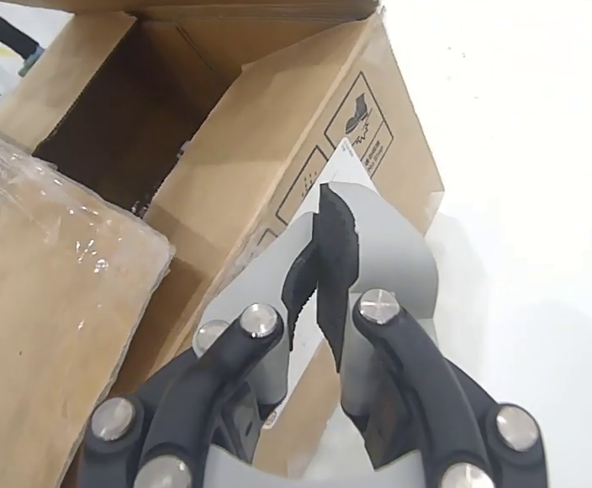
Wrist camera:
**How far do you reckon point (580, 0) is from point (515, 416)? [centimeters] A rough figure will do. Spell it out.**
Forty-seven centimetres.

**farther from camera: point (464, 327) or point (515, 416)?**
Point (464, 327).

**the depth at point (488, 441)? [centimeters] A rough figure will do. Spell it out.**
Seven centimetres.

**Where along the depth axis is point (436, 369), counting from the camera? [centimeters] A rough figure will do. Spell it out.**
Seven centimetres.

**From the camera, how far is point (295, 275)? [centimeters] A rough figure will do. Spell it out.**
Ten centimetres.

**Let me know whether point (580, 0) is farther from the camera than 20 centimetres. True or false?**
True.

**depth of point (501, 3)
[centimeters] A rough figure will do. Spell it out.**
Forty centimetres.

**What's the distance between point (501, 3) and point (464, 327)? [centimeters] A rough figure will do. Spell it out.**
Thirty-six centimetres.

